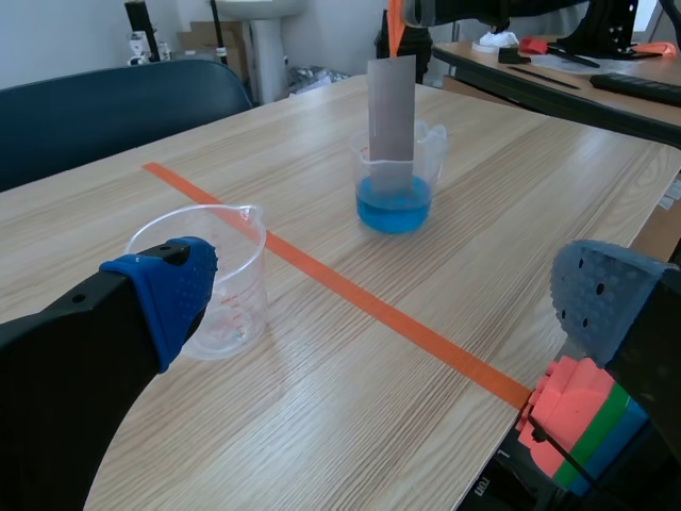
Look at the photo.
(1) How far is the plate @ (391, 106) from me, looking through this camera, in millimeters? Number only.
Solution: 354
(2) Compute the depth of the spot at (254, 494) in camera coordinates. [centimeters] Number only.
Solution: 23.2
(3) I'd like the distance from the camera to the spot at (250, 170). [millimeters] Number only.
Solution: 544
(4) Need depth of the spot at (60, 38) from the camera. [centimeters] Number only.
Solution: 171.7
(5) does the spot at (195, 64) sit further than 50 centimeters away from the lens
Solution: yes
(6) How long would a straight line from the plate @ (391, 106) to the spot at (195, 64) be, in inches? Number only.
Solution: 19.4
